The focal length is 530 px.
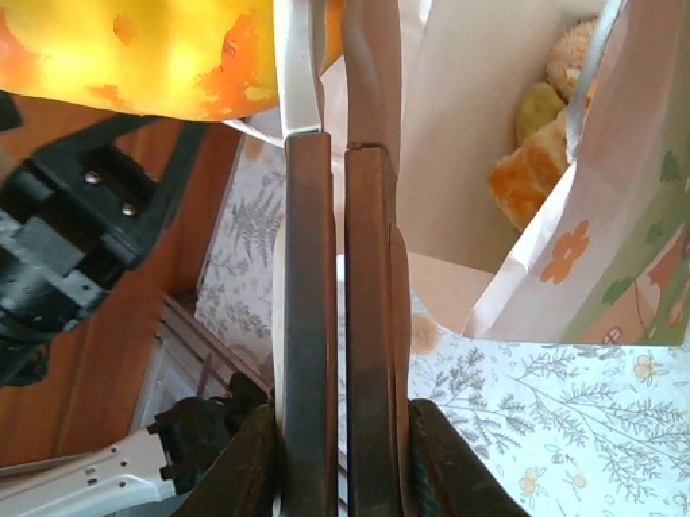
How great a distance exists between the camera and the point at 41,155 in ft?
0.751

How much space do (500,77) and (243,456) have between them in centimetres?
30.0

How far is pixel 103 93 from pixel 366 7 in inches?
2.69

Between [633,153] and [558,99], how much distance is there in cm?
16.5

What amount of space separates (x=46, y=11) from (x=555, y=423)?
1.391 ft

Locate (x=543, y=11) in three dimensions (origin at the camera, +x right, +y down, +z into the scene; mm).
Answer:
(125, -156, 330)

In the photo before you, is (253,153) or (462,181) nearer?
(462,181)

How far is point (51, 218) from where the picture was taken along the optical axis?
0.759 feet

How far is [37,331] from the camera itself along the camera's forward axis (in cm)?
27.1

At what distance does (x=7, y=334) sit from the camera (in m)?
0.264

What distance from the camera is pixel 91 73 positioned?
119mm

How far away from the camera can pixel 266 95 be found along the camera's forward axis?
0.428ft

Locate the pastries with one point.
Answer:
[548,130]

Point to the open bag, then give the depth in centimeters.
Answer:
[633,222], 21.0 centimeters

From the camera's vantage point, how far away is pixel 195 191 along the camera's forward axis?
783mm

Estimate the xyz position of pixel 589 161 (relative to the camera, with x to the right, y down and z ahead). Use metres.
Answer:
(0.075, -0.030, 0.163)

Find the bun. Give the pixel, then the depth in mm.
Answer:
(115, 11), 112 mm

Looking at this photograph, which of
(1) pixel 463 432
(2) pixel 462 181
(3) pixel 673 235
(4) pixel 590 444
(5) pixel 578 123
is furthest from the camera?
(1) pixel 463 432

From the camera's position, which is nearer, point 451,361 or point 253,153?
point 451,361

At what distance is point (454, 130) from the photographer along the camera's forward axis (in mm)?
290
